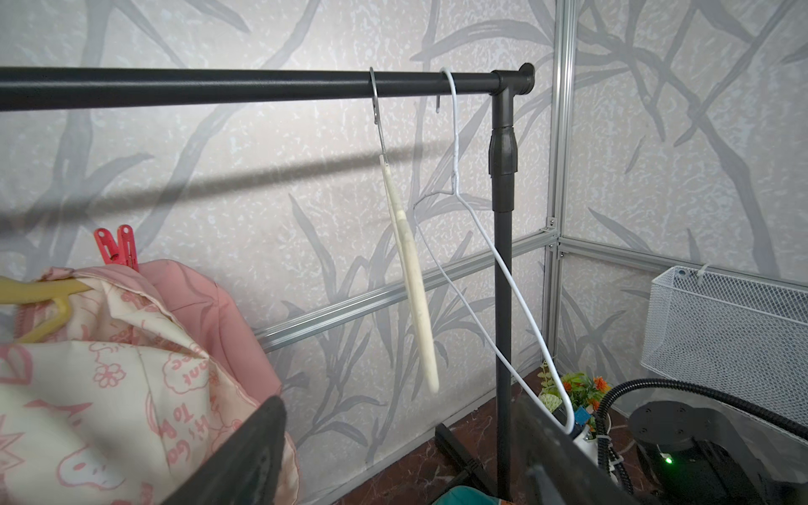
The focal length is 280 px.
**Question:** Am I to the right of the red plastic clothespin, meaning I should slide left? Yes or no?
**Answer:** yes

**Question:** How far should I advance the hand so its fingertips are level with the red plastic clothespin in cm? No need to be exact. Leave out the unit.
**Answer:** 17

